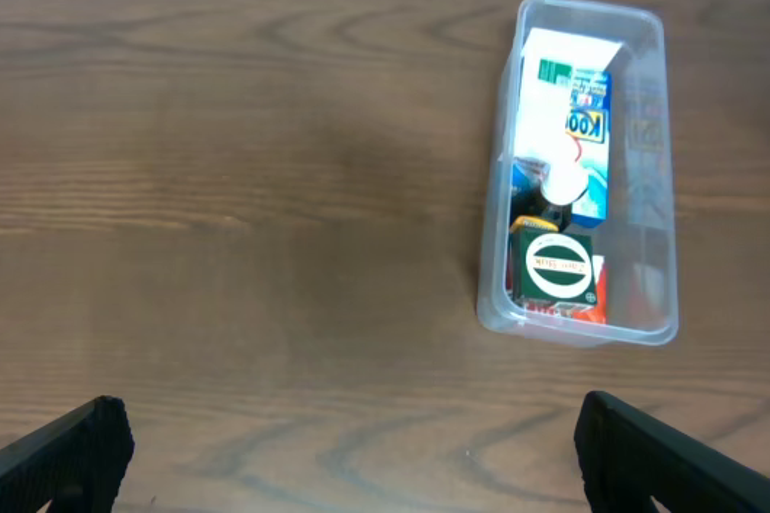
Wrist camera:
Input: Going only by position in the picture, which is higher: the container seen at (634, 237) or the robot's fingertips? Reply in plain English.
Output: The container seen at (634, 237) is higher in the picture.
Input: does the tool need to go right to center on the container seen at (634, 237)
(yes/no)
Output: Yes.
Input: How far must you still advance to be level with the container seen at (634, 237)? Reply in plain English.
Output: Looking down the gripper's axis, the fingertips are behind the container seen at (634, 237) by 32.7 cm.
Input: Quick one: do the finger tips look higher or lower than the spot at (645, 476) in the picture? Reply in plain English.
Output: In the picture, the finger tips appear higher than the spot at (645, 476).
